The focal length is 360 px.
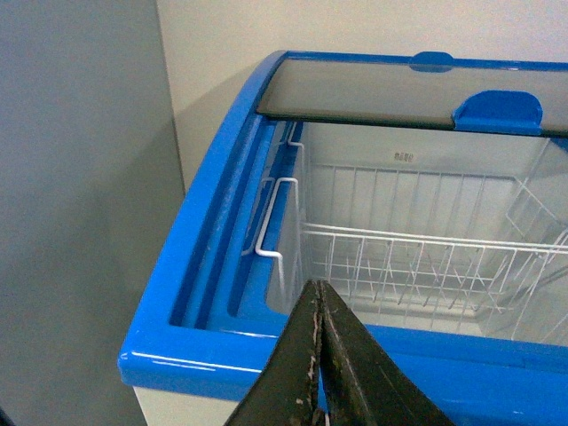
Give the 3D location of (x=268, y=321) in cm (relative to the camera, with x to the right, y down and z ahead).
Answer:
(-1.0, 6.7, 23.0)

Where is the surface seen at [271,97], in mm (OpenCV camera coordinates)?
(-15, -144, 420)

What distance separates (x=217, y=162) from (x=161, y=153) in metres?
0.480

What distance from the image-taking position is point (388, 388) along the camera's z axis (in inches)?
2.49

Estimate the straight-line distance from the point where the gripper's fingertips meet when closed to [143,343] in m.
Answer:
0.125

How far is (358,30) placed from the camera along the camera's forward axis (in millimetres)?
630

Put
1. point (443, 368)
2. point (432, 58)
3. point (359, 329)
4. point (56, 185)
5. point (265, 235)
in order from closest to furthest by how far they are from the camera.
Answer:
point (359, 329) < point (443, 368) < point (265, 235) < point (56, 185) < point (432, 58)

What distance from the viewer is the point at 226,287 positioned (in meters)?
0.236

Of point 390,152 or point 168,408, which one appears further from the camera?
point 390,152

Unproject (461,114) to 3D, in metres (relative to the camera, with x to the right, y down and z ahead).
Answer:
(0.182, -0.107, 0.360)

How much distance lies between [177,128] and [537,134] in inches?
25.63

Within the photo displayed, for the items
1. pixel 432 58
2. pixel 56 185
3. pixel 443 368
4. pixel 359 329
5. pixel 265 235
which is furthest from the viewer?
pixel 432 58

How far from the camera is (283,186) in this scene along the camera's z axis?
1.288 feet

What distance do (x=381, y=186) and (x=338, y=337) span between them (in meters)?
0.653

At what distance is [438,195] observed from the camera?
0.694m

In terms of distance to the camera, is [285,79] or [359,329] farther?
[285,79]

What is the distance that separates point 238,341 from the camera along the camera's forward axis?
18.6cm

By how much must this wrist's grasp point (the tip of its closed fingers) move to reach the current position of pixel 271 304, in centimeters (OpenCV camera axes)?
(-1.8, 4.3, 16.4)

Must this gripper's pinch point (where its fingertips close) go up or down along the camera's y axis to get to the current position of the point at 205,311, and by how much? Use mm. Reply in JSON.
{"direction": "down", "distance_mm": 36}

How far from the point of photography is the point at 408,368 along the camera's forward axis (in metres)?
0.174

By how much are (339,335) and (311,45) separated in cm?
67.2

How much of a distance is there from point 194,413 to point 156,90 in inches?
24.63

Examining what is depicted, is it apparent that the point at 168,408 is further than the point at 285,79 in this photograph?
No

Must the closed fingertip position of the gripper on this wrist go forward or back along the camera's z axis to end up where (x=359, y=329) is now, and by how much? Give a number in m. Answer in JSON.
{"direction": "back", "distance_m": 0.024}

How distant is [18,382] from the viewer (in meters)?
0.420

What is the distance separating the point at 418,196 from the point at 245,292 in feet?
1.778

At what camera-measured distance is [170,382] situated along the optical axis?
183 mm
